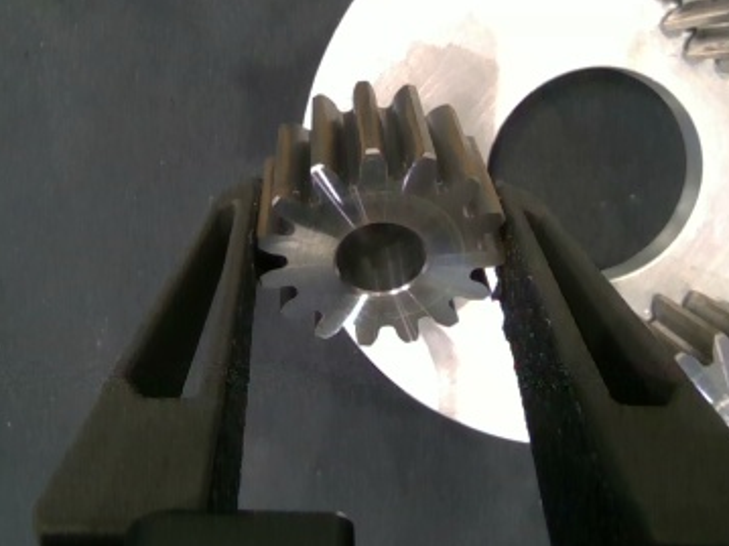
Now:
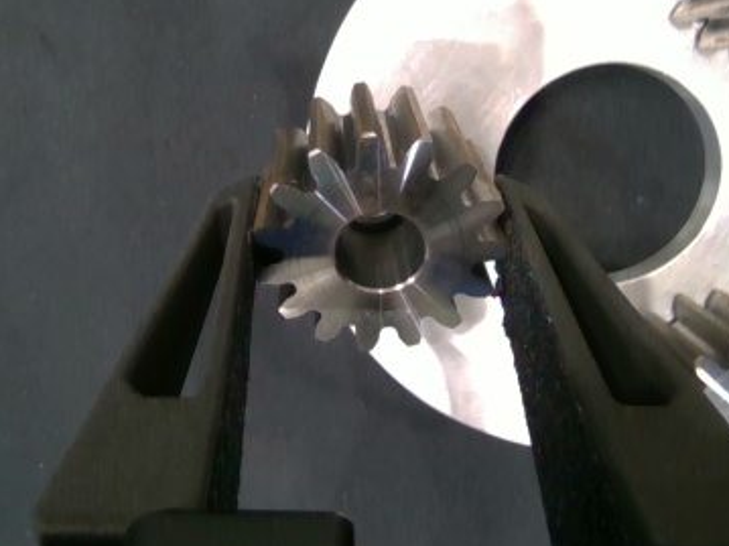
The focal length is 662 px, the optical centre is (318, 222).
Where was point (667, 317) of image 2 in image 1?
[646, 316]
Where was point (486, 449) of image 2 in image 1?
[459, 436]
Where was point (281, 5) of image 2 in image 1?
out of view
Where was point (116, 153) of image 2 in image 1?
[117, 106]
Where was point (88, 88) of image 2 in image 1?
[95, 37]
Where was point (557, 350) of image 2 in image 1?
on the gripper
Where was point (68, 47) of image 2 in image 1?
out of view
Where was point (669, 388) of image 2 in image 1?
on the gripper
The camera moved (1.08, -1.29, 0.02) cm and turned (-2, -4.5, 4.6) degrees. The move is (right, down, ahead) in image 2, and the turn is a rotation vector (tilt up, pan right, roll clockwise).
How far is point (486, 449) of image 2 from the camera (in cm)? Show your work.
In image 1: (459, 436)
Lens distortion: small
Corrected for the turn = (459, 436) rotated by (2, 4.5, -4.6) degrees = (529, 401)
Disparity in y = 401 - 449 = -48 px
Pixels from centre = 401 - 222 = 179 px
Depth = (focal length * move down - pixels from centre * move ahead) / disparity = (662 * (-1.29) - 179 * 0.02) / (-48) = (-853.98 - 3.58) / (-48) = -857.56 / (-48) = 17.9 cm
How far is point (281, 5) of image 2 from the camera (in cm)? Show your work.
In image 1: out of view, so can't triangulate
Estimated depth ~ 14.7 cm
